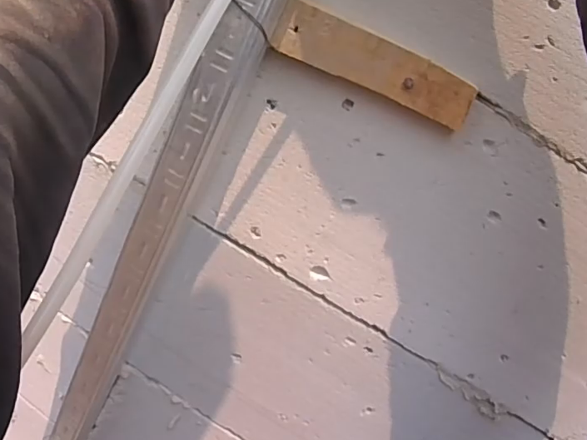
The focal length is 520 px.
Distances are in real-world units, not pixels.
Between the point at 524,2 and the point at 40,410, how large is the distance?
2.369ft

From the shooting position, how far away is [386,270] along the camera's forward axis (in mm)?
408

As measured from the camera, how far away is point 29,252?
224mm

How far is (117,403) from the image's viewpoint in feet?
1.829

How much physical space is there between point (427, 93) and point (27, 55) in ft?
0.837

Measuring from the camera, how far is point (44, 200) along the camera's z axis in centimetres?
22.1

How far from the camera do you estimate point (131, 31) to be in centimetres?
23.7

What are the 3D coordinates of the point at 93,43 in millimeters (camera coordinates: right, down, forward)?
(-91, -83, 217)

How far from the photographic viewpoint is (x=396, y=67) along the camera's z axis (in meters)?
0.338

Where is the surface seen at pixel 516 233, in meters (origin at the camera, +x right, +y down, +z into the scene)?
(0.174, 0.013, 0.369)

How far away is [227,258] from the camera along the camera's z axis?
44.8 centimetres

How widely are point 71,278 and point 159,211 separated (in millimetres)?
168

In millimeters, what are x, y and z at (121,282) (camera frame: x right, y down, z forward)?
(-144, 55, 417)

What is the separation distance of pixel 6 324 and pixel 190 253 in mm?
263

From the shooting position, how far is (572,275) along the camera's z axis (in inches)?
14.46

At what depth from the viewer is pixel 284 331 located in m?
0.456
